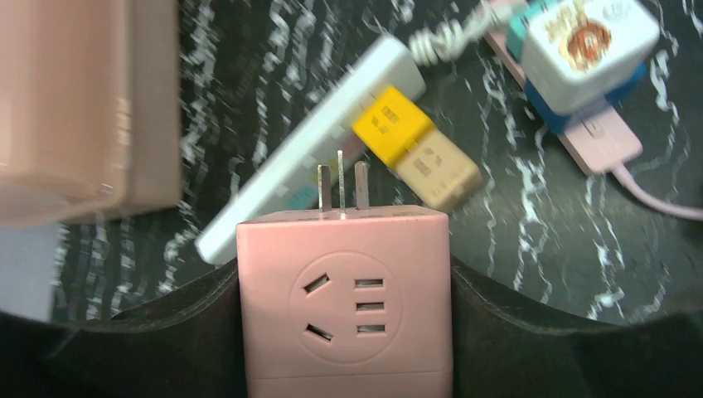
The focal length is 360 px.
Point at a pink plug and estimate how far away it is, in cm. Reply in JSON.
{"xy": [345, 269], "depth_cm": 9.5}
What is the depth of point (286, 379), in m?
0.096
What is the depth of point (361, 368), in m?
0.095
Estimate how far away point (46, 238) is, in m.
0.539
